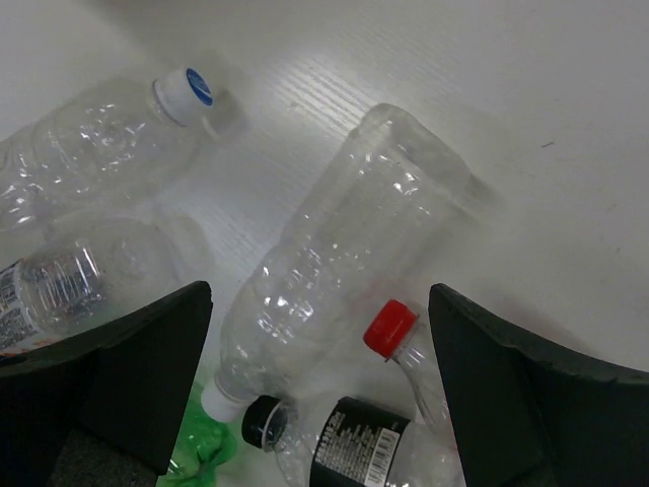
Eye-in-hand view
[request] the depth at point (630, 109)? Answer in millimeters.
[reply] Roughly 204 mm from the viewpoint.
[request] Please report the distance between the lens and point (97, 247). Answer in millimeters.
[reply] It's 319 mm away.
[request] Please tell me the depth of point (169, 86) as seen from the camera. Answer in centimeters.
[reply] Somewhere near 24.6 cm.
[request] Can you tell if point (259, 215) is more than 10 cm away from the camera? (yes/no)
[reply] yes
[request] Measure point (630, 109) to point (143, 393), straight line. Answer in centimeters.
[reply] About 25.1 cm apart.
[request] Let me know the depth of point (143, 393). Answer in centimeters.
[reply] I'd say 9.8 cm.
